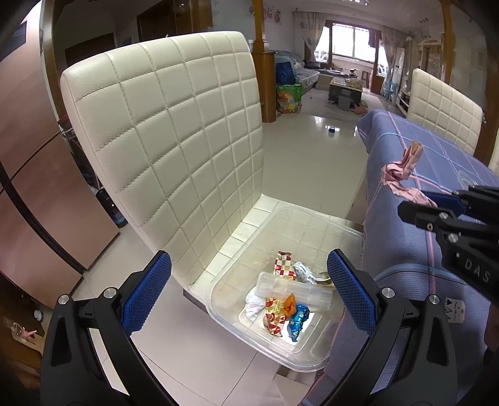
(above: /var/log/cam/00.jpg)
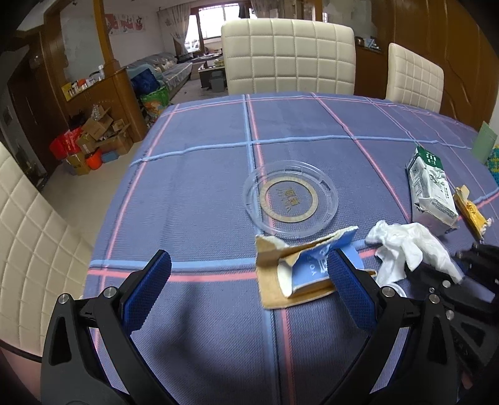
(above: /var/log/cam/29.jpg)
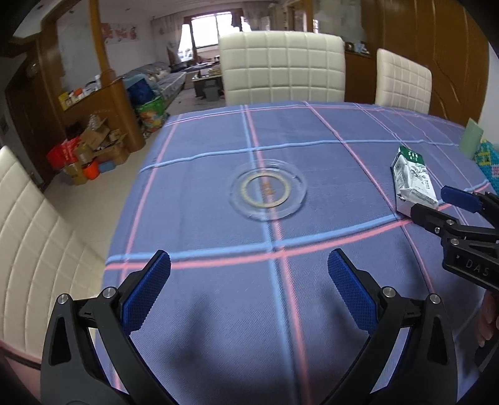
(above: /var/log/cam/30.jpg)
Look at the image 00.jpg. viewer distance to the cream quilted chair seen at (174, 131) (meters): 0.27
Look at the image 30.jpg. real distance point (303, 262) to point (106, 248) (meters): 1.40
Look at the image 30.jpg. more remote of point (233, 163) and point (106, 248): point (106, 248)
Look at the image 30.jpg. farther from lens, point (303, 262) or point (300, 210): point (300, 210)
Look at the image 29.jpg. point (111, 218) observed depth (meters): 0.18
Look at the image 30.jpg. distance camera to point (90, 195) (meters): 1.46
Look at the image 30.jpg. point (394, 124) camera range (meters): 0.34
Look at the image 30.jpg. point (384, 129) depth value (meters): 0.32
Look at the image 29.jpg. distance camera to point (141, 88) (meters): 1.82
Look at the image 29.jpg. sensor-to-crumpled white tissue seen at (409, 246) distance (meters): 0.10
